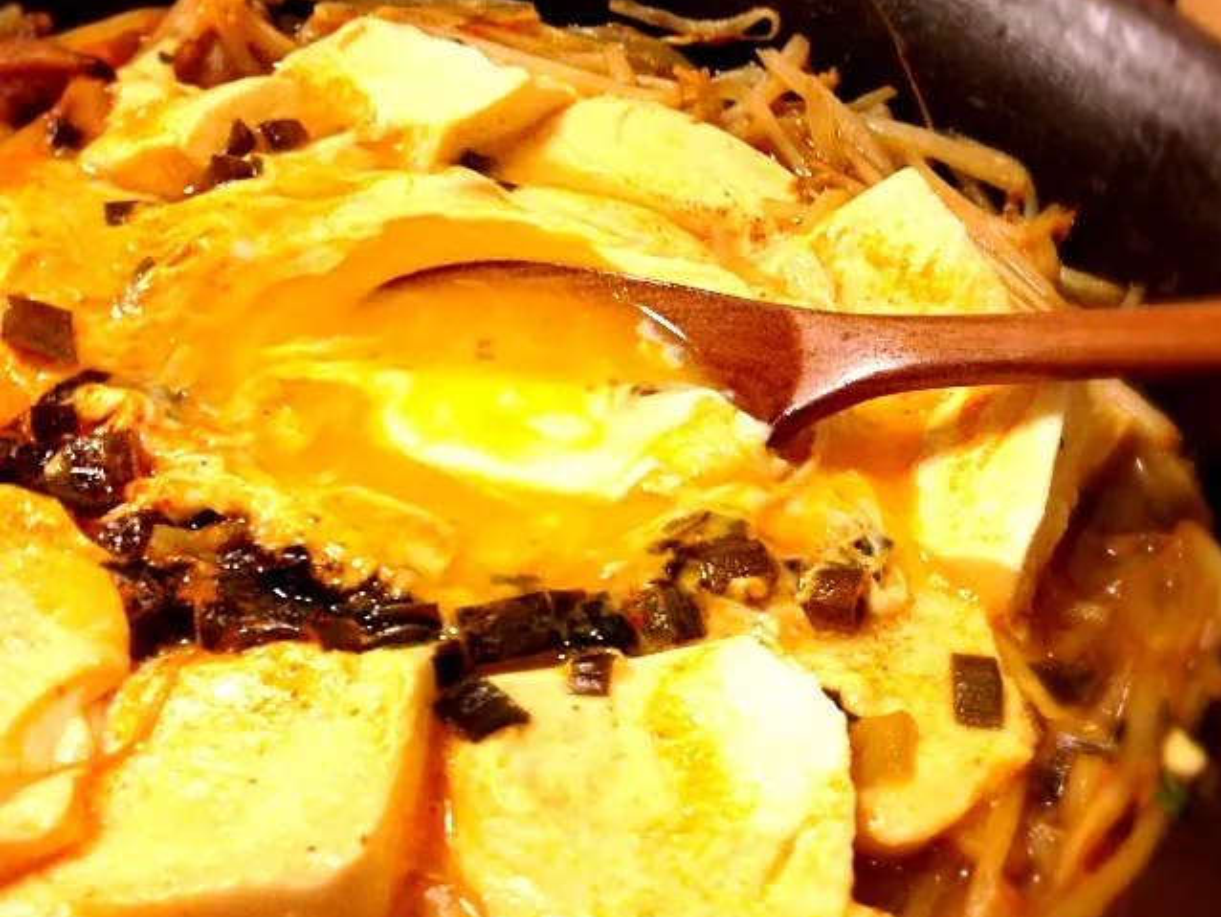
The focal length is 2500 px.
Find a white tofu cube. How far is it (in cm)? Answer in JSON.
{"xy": [954, 427], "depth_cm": 36.0}
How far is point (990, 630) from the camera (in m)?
0.34
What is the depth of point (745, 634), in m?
0.33
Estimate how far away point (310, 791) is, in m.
0.30
